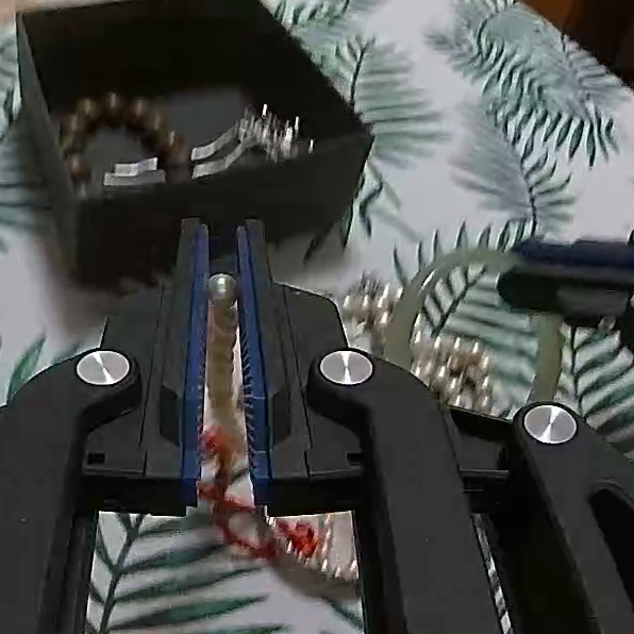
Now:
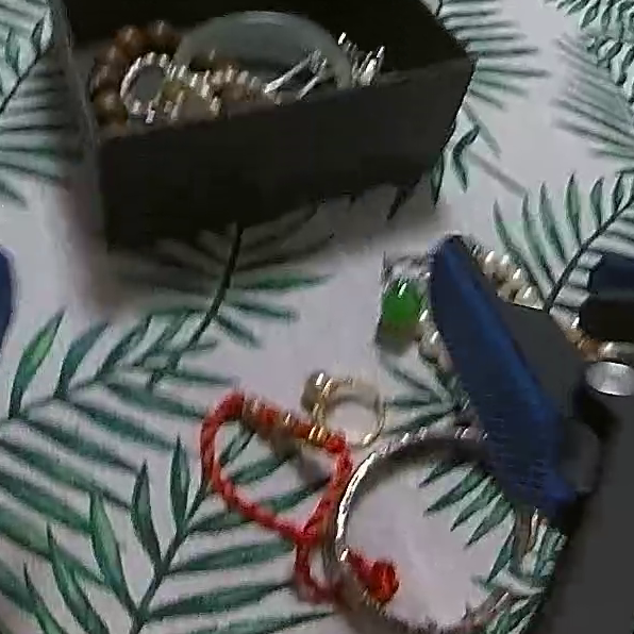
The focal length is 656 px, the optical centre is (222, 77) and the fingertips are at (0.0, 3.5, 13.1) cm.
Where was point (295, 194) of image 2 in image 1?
[228, 241]
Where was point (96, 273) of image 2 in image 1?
[69, 305]
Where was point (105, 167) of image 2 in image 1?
[78, 223]
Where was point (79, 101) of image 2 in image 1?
[54, 166]
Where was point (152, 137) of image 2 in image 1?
[119, 199]
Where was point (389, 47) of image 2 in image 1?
[304, 118]
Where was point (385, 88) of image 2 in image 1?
[299, 158]
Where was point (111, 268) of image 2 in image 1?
[81, 301]
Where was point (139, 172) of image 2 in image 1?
[103, 226]
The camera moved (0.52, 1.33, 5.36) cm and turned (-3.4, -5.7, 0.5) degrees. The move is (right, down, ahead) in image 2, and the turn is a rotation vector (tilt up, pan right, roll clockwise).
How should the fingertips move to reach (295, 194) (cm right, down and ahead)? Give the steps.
In image 1: (228, 241)
Lens distortion: small
Without the rotation = (228, 241) rotated by (3.4, 5.7, -0.5) degrees = (294, 201)
Disparity in y = 201 − 194 = 7 px, too small to triangulate
Depth ≈ 21.8 cm
Right of the camera = (x − centre x) × depth ÷ focal length = (295 − 222) × 21.8 ÷ 656 = 2.4 cm
Down from the camera = (y − centre y) × depth ÷ focal length = (194 − 77) × 21.8 ÷ 656 = 3.9 cm
From the fingertips = (right, down, depth) − fingertips = (2.4, 3.9, 21.8) − (0.0, 3.5, 13.1) = (2.4, 0.4, 8.7) cm
Between the fingers? no
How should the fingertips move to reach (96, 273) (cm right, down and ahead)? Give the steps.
In image 1: (69, 305)
Lens distortion: too large to triangulate
Depth ≈ 20.1 cm
Right of the camera ≈ -4.0 cm
Down from the camera ≈ 6.3 cm
From the fingertips = (right, down, depth) − fingertips = (-4.0, 6.3, 20.1) − (0.0, 3.5, 13.1) = (-4.0, 2.8, 7.0) cm
Between the fingers? no
